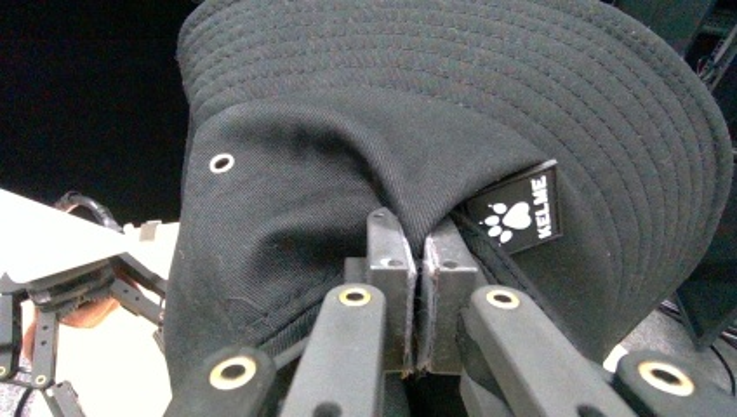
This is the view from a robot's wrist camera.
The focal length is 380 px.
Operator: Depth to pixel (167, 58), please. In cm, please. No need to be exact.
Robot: Approximately 85 cm.
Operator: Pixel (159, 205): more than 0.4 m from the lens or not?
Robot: yes
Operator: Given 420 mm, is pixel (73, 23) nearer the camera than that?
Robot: no
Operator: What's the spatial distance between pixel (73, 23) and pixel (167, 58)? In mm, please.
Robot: Approximately 171 mm.
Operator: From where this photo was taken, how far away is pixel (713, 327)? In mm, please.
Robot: It's about 1203 mm away.
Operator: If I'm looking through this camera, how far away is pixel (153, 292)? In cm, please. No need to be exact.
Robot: About 31 cm from the camera.
